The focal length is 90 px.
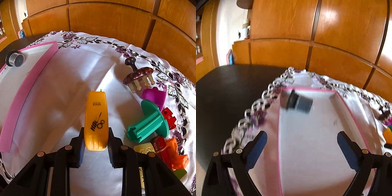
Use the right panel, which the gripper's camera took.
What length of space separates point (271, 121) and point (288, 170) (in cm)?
12.4

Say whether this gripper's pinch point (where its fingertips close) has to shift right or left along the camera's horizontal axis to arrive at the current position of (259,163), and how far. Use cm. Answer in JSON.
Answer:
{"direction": "left", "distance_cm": 8.1}

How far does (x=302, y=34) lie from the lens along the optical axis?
395 millimetres

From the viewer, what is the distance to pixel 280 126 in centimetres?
20.7

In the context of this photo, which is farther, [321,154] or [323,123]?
[323,123]

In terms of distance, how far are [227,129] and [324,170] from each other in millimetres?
246

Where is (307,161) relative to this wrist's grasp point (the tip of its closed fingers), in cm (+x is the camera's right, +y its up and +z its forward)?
(1.4, -7.6, 2.0)

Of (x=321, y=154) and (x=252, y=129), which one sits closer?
(x=321, y=154)

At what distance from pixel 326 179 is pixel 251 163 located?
0.15m

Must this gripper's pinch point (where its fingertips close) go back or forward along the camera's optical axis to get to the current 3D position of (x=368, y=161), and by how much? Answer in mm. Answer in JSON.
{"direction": "back", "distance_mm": 86}

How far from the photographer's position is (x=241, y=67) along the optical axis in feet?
1.70

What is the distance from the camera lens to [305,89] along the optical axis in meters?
0.29

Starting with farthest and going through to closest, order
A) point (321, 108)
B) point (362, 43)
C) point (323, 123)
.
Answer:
point (362, 43), point (321, 108), point (323, 123)

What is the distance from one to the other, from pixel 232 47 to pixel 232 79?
0.45 m

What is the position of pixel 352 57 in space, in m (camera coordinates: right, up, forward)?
(0.305, 0.224, 0.391)

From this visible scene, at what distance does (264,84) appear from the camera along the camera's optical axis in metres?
0.35

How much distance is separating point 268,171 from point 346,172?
15.9 cm

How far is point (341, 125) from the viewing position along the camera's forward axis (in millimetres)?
218

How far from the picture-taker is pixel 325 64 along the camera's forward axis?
0.46 m

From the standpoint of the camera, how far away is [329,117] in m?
0.24

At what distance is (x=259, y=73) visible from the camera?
0.43 m

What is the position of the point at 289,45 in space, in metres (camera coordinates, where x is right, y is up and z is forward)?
(-0.029, 0.287, 0.450)

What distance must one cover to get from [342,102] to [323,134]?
126 mm

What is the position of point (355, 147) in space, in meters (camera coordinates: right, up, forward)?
(0.056, -0.045, 0.062)

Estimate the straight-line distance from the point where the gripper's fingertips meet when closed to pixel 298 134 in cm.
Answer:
7.6

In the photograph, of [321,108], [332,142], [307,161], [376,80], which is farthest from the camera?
[376,80]

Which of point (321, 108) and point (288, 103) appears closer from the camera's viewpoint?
point (288, 103)
